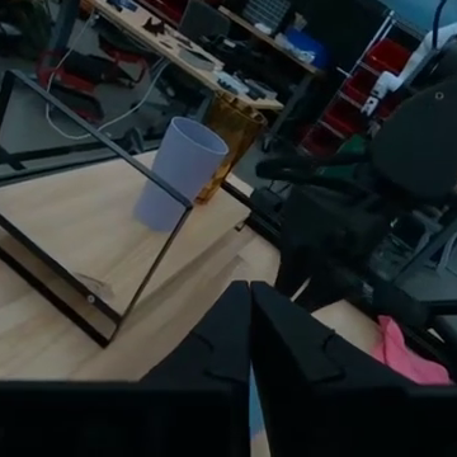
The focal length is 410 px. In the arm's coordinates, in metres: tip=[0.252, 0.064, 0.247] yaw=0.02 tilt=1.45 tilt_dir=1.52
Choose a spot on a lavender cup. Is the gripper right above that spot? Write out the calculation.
Lavender cup: at (180, 172)
Going straight down, the gripper lands: below the picture
Offset right in the picture ~ 0.006 m
Offset up in the picture ~ 0.367 m
Picture right, in the arm's axes = (cos(yaw), sin(yaw)) = (cos(0.02), sin(0.02)) = (1.000, 0.020)
Picture up, in the arm's axes = (-sin(yaw), cos(yaw)) = (-0.020, 1.000)
Move = offset right * picture right + offset up * picture up = 0.006 * (1.000, 0.020) + 0.367 * (-0.020, 1.000) = (-0.001, 0.367) m
Target = tip + move = (0.252, 0.064) + (-0.001, 0.367) = (0.251, 0.431) m
Length of the move = sqrt((-0.001)**2 + 0.367**2) = 0.367 m
Lined up (within 0.02 m)? 0.367 >= 0.02, so no
